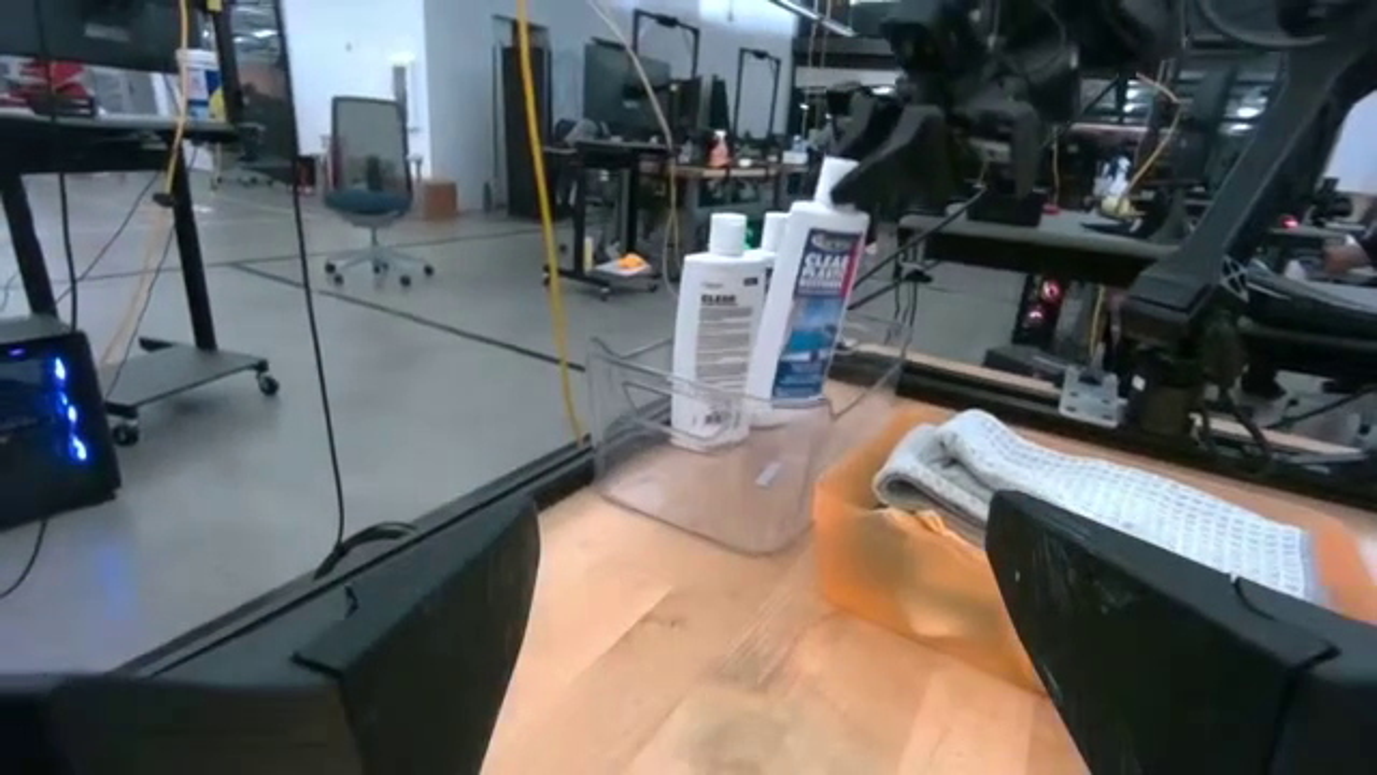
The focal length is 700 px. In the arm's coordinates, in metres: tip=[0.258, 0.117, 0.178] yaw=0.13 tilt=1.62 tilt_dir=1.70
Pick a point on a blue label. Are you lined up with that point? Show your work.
Blue label: pixel (829, 246)
Spot straight below the gripper: below the image
Error right in the image ≈ 0.077 m
Error up in the image ≈ 0.369 m
Image right, in the arm's axes = (cos(yaw), sin(yaw)) = (cos(0.13), sin(0.13)) = (0.992, 0.130)
Image up, in the arm's axes = (-sin(yaw), cos(yaw)) = (-0.130, 0.992)
Move = error right × image right + error up × image up = 0.077 × (0.992, 0.130) + 0.369 × (-0.130, 0.992) = (0.028, 0.376) m
Target = tip + move = (0.258, 0.117) + (0.028, 0.376) = (0.286, 0.493) m
Length of the move = √(0.028² + 0.376²) = 0.377 m
Lined up (within 0.02 m)? 0.377 ≥ 0.02, so no
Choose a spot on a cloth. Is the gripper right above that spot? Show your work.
Cloth: pixel (958, 461)
Spot straight below the gripper: below the image
Error right in the image ≈ 0.151 m
Error up in the image ≈ 0.278 m
Image right, in the arm's axes = (cos(yaw), sin(yaw)) = (cos(0.13), sin(0.13)) = (0.992, 0.130)
Image up, in the arm's axes = (-sin(yaw), cos(yaw)) = (-0.130, 0.992)
Move = error right × image right + error up × image up = 0.151 × (0.992, 0.130) + 0.278 × (-0.130, 0.992) = (0.114, 0.295) m
Target = tip + move = (0.258, 0.117) + (0.114, 0.295) = (0.372, 0.412) m
Length of the move = √(0.114² + 0.295²) = 0.316 m
Lined up (within 0.02 m)? 0.316 ≥ 0.02, so no
